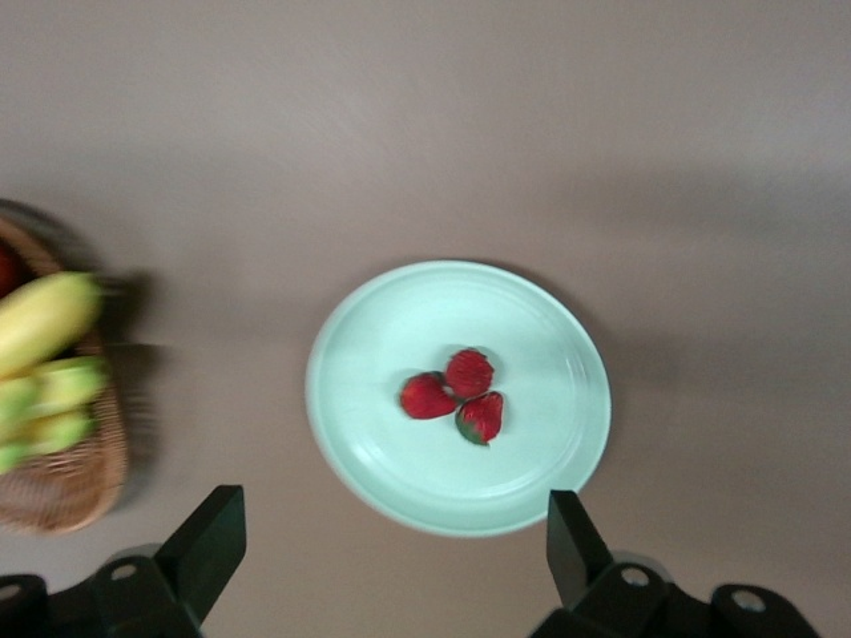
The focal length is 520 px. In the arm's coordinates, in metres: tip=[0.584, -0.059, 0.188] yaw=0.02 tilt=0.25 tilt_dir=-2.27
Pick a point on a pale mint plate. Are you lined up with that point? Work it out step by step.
Pale mint plate: pixel (400, 326)
Where the gripper would land: (460, 341)
Gap right in the image ≈ -0.041 m
Gap up in the image ≈ 0.009 m
Image right, in the arm's axes = (cos(yaw), sin(yaw)) = (cos(0.02), sin(0.02)) = (1.000, 0.020)
Image up, in the arm's axes = (-sin(yaw), cos(yaw)) = (-0.020, 1.000)
Move = gap right * image right + gap up * image up = -0.041 * (1.000, 0.020) + 0.009 * (-0.020, 1.000) = (-0.041, 0.008) m
Target = tip + move = (0.584, -0.059) + (-0.041, 0.008) = (0.543, -0.051) m
Length of the move = sqrt((-0.041)^2 + 0.008^2) = 0.042 m
Lined up (within 0.02 m)? 0.042 >= 0.02, so no
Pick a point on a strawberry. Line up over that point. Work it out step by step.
Strawberry: pixel (476, 419)
Where the gripper would land: (460, 341)
Gap right in the image ≈ 0.012 m
Gap up in the image ≈ -0.047 m
Image right, in the arm's axes = (cos(yaw), sin(yaw)) = (cos(0.02), sin(0.02)) = (1.000, 0.020)
Image up, in the arm's axes = (-sin(yaw), cos(yaw)) = (-0.020, 1.000)
Move = gap right * image right + gap up * image up = 0.012 * (1.000, 0.020) + (-0.047) * (-0.020, 1.000) = (0.013, -0.047) m
Target = tip + move = (0.584, -0.059) + (0.013, -0.047) = (0.597, -0.106) m
Length of the move = sqrt(0.013^2 + (-0.047)^2) = 0.049 m
Lined up already (within 0.02 m)? 0.049 >= 0.02, so no
